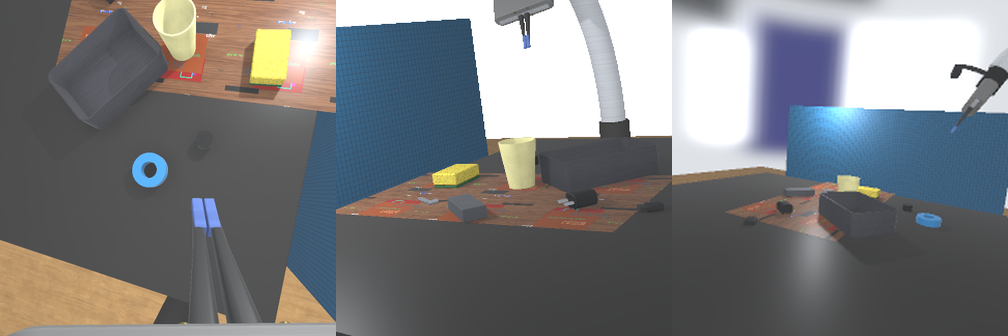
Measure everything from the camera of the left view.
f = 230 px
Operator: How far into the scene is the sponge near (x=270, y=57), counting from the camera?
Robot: 398 mm
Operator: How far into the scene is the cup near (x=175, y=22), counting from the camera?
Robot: 435 mm
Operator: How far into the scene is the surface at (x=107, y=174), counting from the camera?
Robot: 482 mm
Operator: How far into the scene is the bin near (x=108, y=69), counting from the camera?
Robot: 503 mm
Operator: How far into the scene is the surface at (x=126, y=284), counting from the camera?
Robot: 1248 mm
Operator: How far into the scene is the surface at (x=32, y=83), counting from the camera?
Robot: 549 mm
